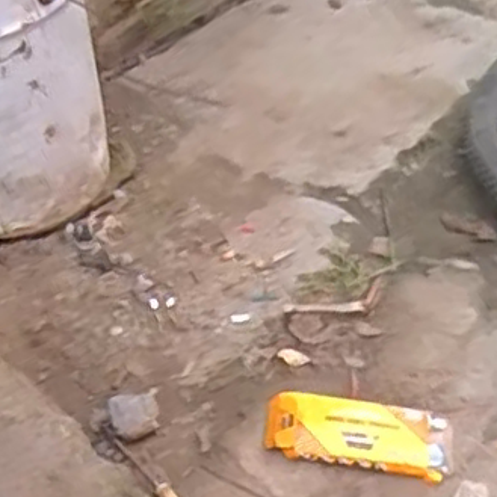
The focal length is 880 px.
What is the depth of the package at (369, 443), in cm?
89.9
